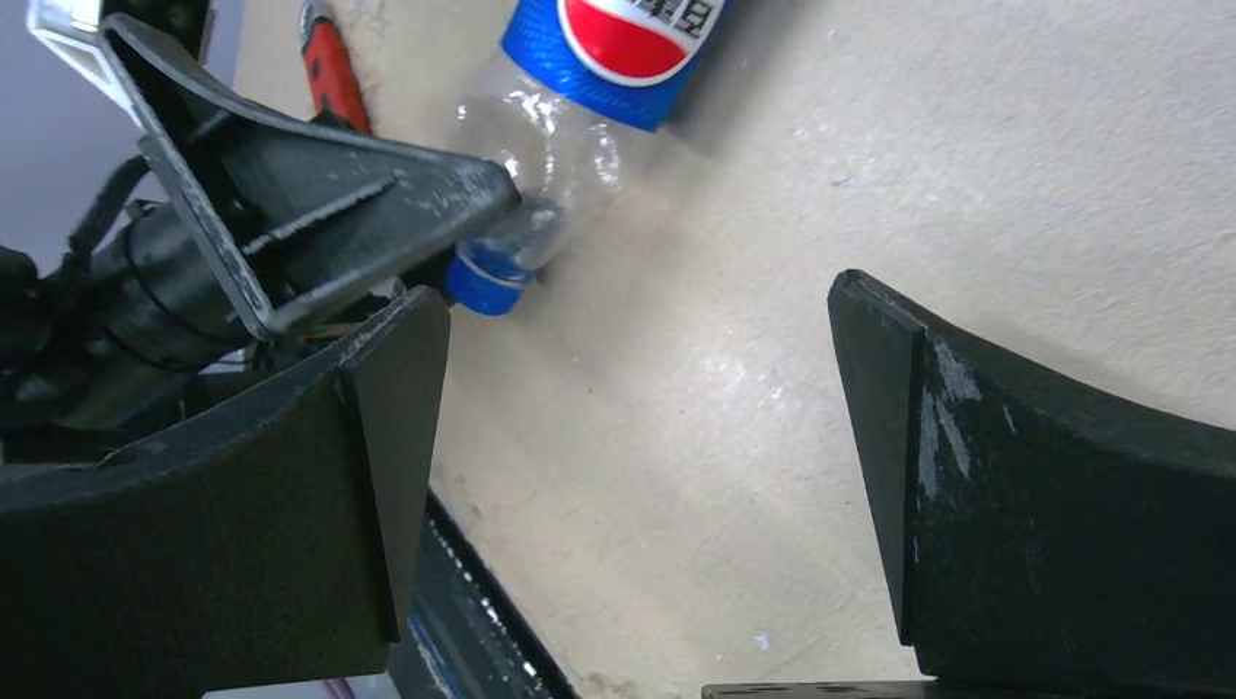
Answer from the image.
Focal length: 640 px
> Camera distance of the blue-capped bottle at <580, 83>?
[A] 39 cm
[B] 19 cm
B
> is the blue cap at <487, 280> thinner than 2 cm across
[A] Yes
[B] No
B
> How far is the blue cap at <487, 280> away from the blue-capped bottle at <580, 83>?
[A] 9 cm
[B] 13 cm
A
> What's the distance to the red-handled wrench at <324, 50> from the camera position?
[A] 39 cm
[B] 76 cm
A
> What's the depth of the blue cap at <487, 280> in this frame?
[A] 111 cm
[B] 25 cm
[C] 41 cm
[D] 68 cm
B
